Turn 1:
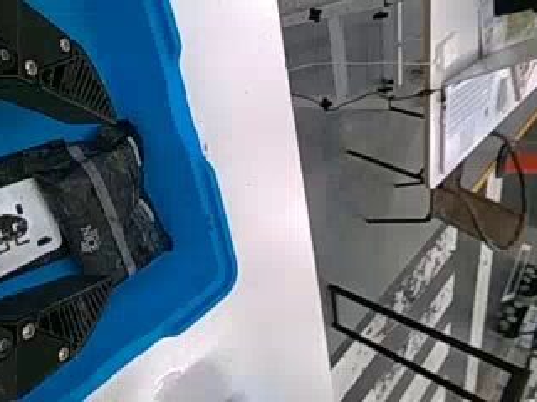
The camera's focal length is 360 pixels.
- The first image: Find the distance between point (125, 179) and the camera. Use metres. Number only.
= 0.280
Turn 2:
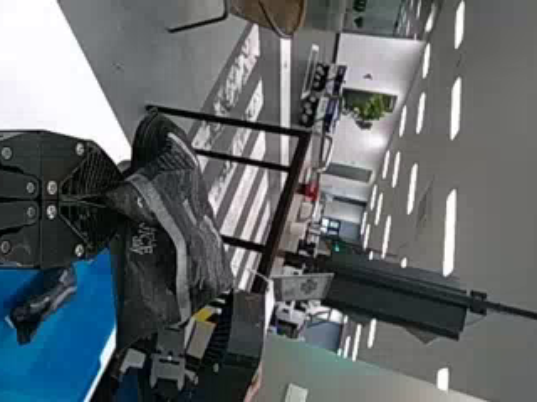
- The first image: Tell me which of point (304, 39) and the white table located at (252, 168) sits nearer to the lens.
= white table located at (252, 168)
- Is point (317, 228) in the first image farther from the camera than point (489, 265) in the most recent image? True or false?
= False
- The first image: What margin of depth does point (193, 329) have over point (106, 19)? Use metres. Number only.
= 0.163
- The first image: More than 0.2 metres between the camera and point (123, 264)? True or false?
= True
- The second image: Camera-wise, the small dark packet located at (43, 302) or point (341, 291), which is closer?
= small dark packet located at (43, 302)
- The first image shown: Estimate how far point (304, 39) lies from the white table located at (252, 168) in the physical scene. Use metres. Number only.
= 1.344
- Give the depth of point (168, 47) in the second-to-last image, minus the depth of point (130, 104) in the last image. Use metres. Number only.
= -1.592
